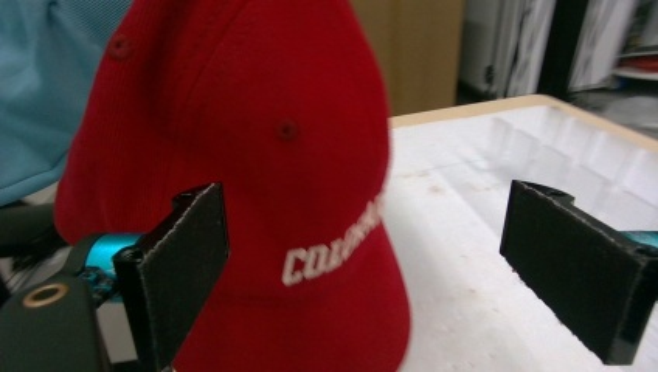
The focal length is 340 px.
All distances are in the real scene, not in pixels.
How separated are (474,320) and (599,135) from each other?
0.223 metres

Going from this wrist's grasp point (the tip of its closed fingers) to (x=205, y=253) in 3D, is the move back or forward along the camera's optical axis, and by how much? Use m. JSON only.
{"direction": "back", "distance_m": 0.027}

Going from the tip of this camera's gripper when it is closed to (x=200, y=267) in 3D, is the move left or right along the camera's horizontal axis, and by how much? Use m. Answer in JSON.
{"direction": "left", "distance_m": 0.040}

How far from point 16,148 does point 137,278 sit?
0.889 feet

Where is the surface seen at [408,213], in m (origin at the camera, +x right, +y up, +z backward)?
(0.082, -0.028, -0.345)

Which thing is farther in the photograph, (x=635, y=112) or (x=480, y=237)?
(x=635, y=112)

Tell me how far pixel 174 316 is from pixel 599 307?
8.5cm

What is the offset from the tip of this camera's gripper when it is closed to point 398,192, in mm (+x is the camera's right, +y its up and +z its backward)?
(68, -2, -265)

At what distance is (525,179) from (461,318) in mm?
176

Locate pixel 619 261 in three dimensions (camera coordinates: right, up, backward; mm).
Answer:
(53, -14, -60)

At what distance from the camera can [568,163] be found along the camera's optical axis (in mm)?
279

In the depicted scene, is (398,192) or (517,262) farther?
(398,192)

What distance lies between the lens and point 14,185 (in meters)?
0.257

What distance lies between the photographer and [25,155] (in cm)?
24.8

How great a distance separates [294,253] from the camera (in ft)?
0.514

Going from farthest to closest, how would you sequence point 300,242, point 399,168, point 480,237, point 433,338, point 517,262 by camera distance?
point 399,168, point 480,237, point 433,338, point 300,242, point 517,262

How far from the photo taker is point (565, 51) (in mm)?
1165

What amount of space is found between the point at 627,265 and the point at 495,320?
0.663 feet

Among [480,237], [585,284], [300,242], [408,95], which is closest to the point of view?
[585,284]

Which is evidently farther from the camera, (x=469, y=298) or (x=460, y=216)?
(x=460, y=216)

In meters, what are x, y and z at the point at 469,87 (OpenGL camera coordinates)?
(0.946, 0.659, -2.263)

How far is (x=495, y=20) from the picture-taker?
1.899 m

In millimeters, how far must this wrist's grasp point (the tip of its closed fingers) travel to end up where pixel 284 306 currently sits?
79

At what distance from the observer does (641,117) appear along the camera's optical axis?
1.950 meters

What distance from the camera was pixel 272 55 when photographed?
0.127 m

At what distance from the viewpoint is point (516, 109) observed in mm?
537
